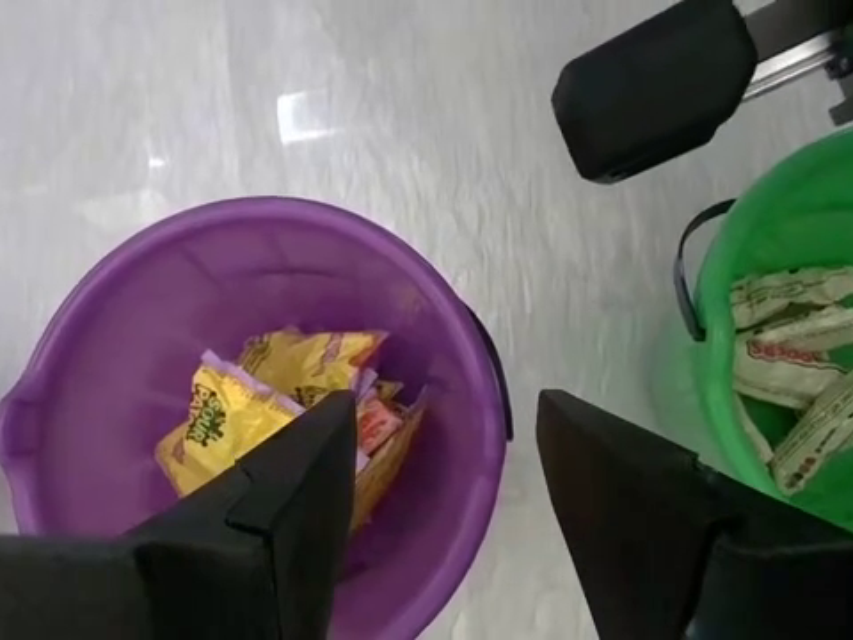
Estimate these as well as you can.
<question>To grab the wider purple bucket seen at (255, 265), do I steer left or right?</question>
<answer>Left, no doubt.</answer>
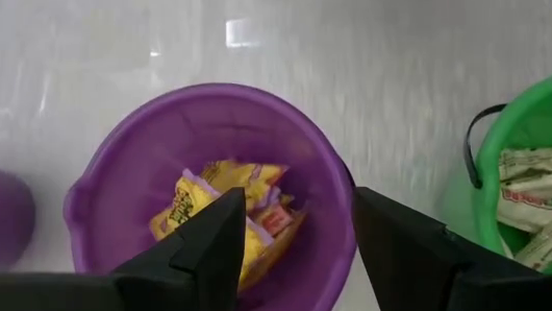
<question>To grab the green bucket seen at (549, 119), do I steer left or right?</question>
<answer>Right, no doubt.</answer>
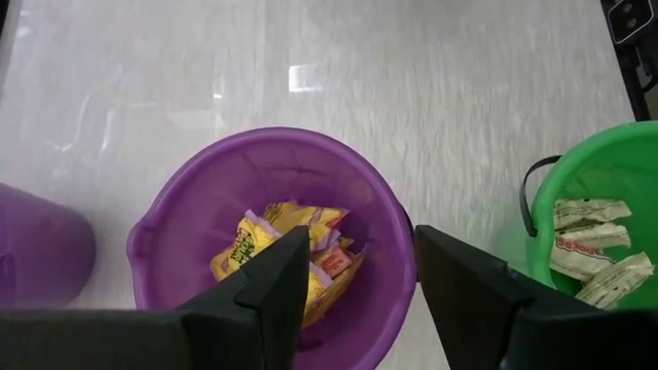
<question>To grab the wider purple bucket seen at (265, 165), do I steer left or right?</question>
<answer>Left, no doubt.</answer>
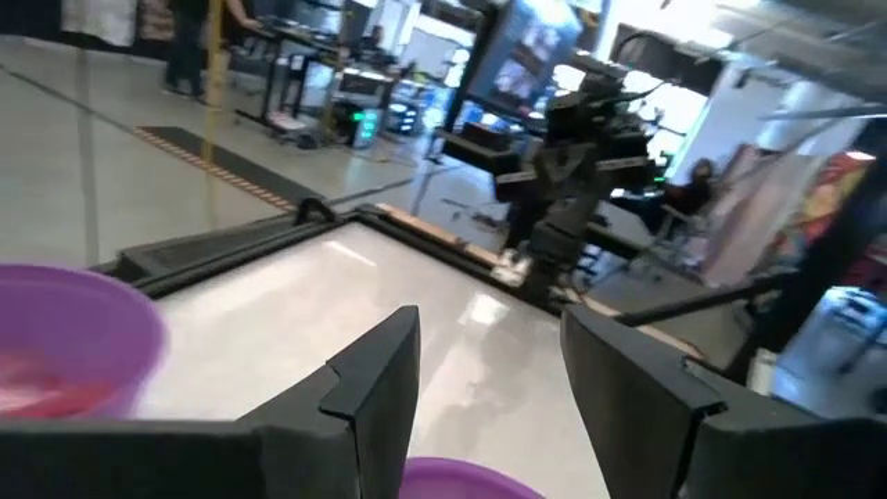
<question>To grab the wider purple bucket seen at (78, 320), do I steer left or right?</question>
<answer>Left, no doubt.</answer>
